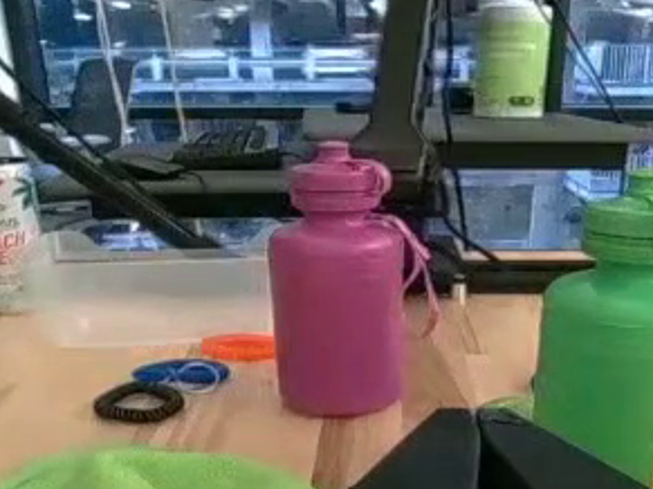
[request] Taking the purple bottle at pixel (339, 252) as reference, does the green bottle at pixel (633, 317) lie to the right or left of it in the picture?
[reply] right
[request] Does the width of the purple bottle at pixel (339, 252) fall short of 4 centimeters? Write 1 for yes and 0 for no.
[reply] 0
